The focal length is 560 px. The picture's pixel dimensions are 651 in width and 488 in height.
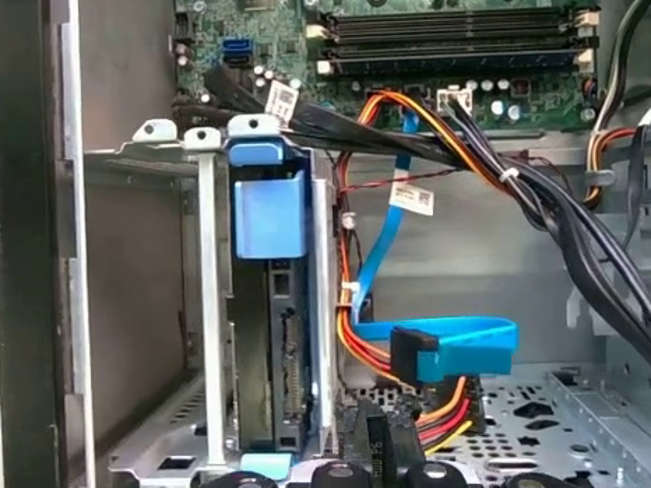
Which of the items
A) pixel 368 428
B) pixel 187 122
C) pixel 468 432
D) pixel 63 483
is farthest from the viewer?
pixel 187 122

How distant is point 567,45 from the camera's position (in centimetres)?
29.8

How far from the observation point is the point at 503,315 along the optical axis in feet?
1.106

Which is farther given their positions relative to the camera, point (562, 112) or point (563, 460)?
point (562, 112)

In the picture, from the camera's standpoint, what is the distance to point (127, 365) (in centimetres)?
25.7

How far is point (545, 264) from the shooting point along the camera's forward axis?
0.333 m

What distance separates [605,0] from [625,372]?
0.698 ft

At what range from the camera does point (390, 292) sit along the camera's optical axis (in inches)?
13.46

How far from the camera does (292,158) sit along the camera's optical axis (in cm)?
19.9

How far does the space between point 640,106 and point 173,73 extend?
27.5 cm

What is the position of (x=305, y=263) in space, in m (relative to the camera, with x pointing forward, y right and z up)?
(0.198, -0.007, -0.007)

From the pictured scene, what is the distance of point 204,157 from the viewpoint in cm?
19.0

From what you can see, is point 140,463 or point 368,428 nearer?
point 368,428

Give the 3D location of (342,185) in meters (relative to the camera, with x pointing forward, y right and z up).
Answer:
(0.267, 0.009, 0.029)

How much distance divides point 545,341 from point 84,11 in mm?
303

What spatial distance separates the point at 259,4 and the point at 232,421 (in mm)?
235

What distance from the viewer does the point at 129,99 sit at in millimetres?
267

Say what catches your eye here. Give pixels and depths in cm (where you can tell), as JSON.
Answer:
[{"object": "blue data cable", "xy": [457, 343]}, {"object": "disk", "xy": [273, 348], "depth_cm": 19.4}]
